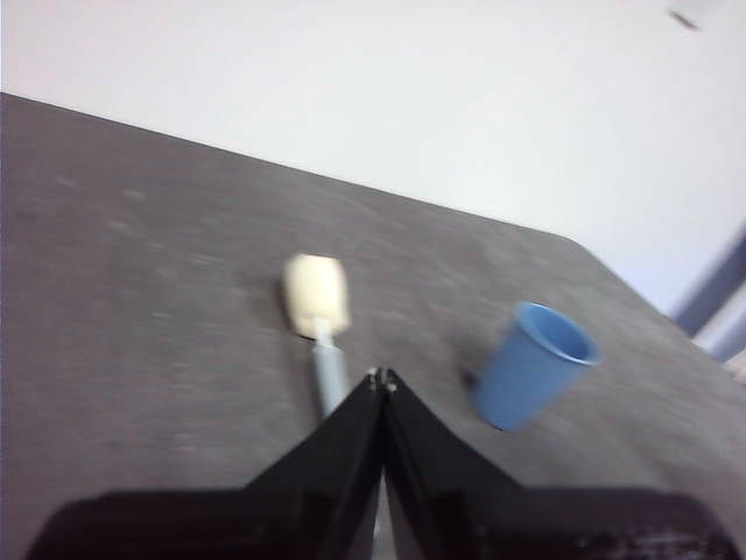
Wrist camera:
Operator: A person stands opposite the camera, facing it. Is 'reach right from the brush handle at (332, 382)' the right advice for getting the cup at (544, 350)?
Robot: no
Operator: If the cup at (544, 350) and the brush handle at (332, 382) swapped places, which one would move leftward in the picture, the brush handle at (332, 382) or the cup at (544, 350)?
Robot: the cup
